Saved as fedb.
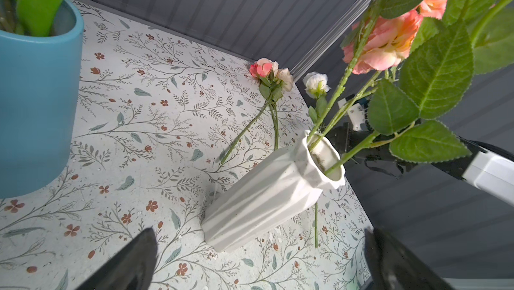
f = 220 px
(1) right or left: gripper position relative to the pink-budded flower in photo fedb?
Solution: left
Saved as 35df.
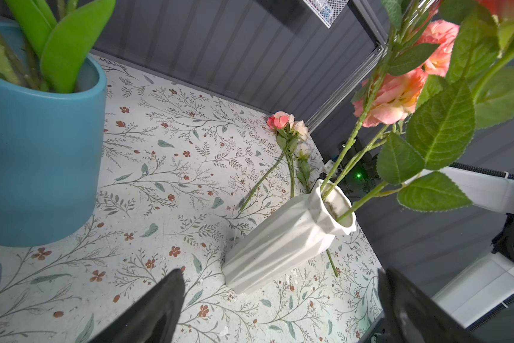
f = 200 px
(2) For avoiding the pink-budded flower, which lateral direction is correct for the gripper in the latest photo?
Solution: left
